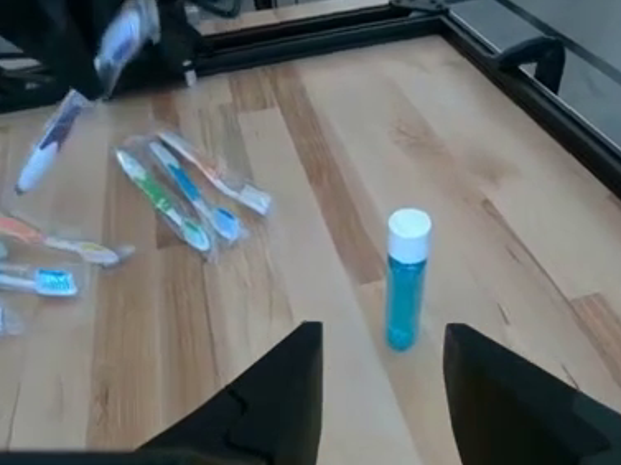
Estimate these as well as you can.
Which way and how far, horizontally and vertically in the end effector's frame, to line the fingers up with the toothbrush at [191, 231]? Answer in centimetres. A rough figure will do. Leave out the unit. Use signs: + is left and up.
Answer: 12, -8
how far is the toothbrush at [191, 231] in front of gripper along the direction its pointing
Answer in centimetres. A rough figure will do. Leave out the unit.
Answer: 30
